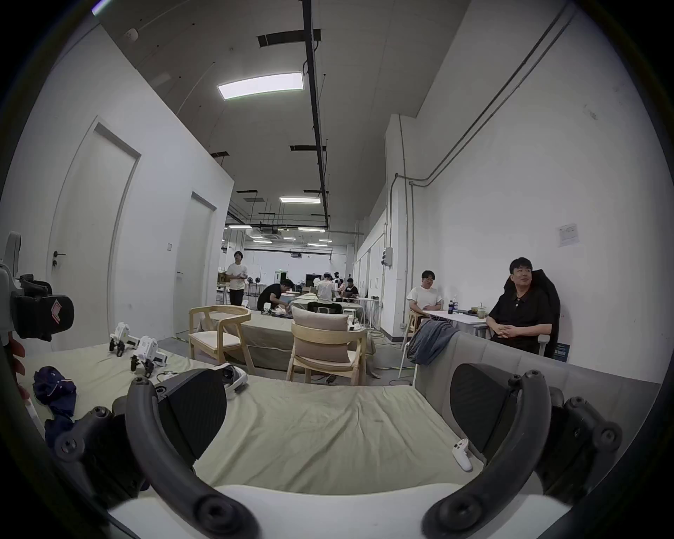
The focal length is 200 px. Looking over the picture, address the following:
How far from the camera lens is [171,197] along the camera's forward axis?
6.645ft

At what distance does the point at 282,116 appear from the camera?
4179 millimetres

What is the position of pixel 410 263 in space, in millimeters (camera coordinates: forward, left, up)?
(3657, -1398, 140)

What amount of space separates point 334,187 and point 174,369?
848.7 cm

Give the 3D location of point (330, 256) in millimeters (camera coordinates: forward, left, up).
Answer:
(8104, 269, 554)

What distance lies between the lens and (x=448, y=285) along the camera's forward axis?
9.248 ft

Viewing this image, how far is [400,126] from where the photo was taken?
3941 mm

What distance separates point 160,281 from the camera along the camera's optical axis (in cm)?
202.6

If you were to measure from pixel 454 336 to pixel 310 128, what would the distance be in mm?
6040

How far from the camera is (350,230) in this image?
8560 millimetres

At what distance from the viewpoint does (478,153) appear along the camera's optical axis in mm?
1942

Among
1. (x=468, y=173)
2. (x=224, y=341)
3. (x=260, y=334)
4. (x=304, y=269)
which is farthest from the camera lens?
(x=304, y=269)

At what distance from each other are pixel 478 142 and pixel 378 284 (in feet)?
12.529

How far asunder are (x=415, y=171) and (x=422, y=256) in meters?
1.901

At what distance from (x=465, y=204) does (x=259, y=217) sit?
352.55 inches

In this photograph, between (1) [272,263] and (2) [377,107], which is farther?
(1) [272,263]

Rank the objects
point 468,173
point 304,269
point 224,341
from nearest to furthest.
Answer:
point 224,341 → point 468,173 → point 304,269

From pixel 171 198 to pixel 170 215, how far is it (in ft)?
0.837

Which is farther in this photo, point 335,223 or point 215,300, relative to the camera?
point 335,223

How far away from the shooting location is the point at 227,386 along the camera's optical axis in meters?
0.691

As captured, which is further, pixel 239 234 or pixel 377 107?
pixel 239 234

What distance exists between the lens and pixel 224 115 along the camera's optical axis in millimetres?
3783

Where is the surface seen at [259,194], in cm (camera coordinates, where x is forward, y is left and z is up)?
(904.5, 388.9, 376.6)
